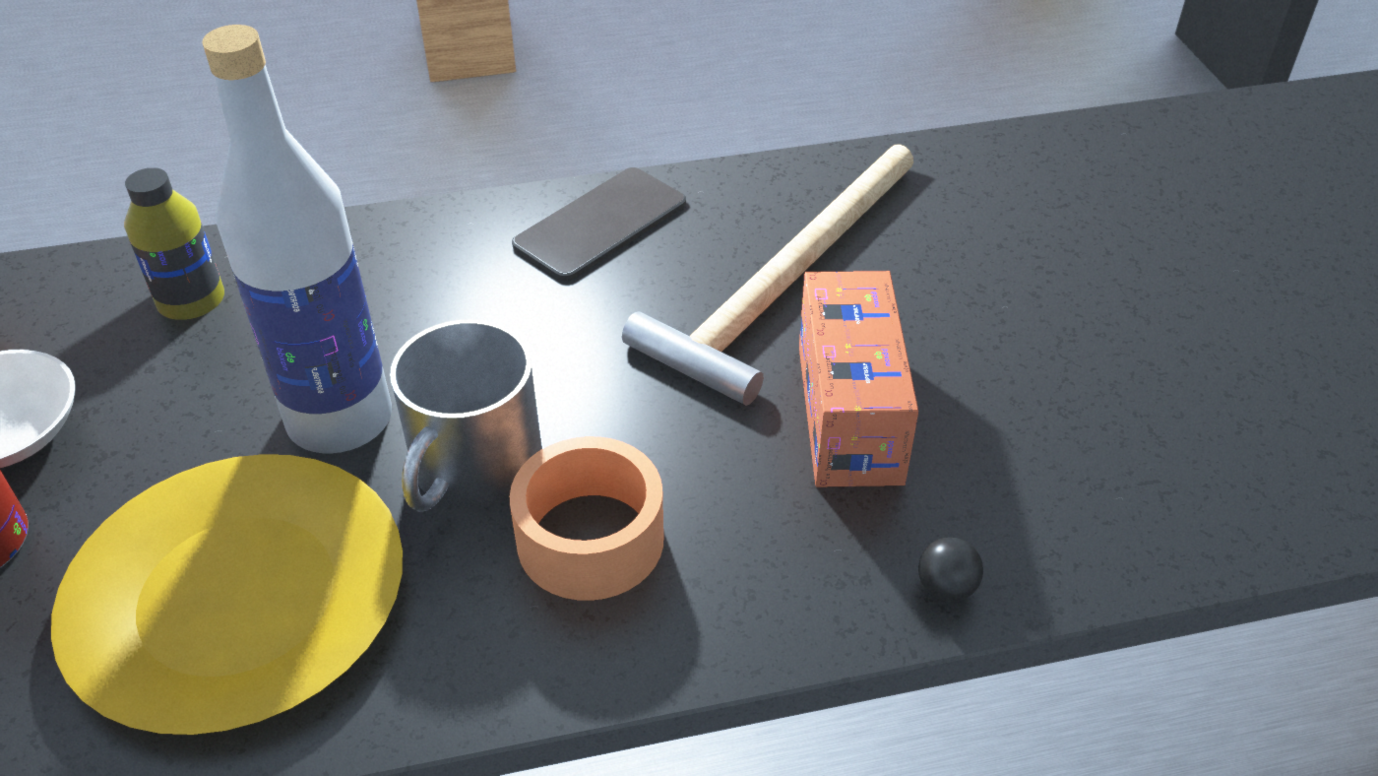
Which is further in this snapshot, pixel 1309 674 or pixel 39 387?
pixel 1309 674

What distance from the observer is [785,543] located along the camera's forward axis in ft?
2.728

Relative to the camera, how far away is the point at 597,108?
2701mm

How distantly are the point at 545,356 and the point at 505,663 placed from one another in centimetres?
26.7

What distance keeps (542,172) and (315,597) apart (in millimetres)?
1831

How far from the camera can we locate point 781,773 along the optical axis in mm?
1624

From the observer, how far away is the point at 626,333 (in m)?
0.946

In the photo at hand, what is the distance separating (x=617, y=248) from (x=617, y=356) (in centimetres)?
12.5

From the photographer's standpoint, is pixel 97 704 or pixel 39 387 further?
pixel 39 387

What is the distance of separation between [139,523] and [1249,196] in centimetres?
91.9

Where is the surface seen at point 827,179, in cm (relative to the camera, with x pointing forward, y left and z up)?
(111.3, -12.1, 18.3)

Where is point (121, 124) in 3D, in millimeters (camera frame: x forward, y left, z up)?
(2663, 1191, 553)

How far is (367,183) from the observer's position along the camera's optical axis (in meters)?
2.515

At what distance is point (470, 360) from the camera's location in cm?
87.7

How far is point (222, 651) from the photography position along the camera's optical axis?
770mm

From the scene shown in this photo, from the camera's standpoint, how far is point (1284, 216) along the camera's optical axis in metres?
1.075
